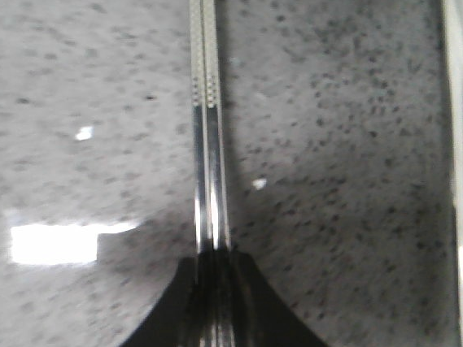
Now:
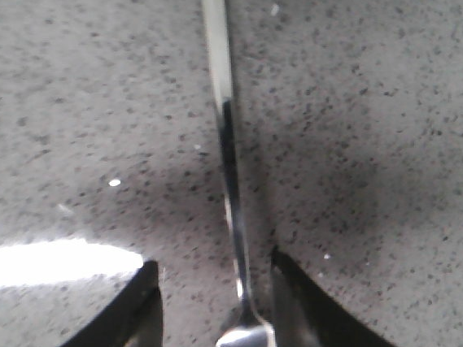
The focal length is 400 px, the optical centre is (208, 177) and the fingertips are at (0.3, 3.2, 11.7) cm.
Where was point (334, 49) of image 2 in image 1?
out of view
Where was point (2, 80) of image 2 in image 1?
[158, 74]
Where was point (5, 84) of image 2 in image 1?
[162, 80]
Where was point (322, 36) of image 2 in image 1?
out of view
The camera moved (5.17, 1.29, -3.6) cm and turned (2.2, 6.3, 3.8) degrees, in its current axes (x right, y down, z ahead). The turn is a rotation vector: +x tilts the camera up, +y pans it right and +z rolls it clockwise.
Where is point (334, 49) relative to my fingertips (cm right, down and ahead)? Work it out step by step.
Match in image 1: out of view, so can't triangulate
Depth by eye: about 16.9 cm
Right of the camera = (x - centre x) * depth / focal length = (334 - 208) * 16.9 / 400 = 5.3 cm
Down from the camera = (y - centre y) * depth / focal length = (49 - 177) * 16.9 / 400 = -5.4 cm
From the fingertips = (right, down, depth) - fingertips = (5.3, -5.4, 16.9) - (0.3, 3.2, 11.7) = (5.0, -8.6, 5.2) cm
Is that point where the fingertips would close? no
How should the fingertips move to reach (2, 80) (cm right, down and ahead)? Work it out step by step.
Match in image 1: (158, 74)
Lens distortion: small
With the camera's turn undone = (158, 74) rotated by (-2.2, -6.3, -3.8) degrees = (107, 93)
Parallax in x = 107 - 2 = 105 px
Pixels from centre = 107 - 208 = -101 px
Depth = (focal length * move right - pixels from centre * move ahead) / parallax = (400 * 5.17 - (-101) * (-3.6)) / 105 = (2068 - 363.6) / 105 = 1704.4 / 105 = 16.2 cm
Right of the camera = (x - centre x) * depth / focal length = (2 - 208) * 16.2 / 400 = -8.3 cm
Down from the camera = (y - centre y) * depth / focal length = (80 - 177) * 16.2 / 400 = -3.9 cm
From the fingertips = (right, down, depth) - fingertips = (-8.3, -3.9, 16.2) - (0.3, 3.2, 11.7) = (-8.6, -7.1, 4.5) cm
Is that point where the fingertips would close? no
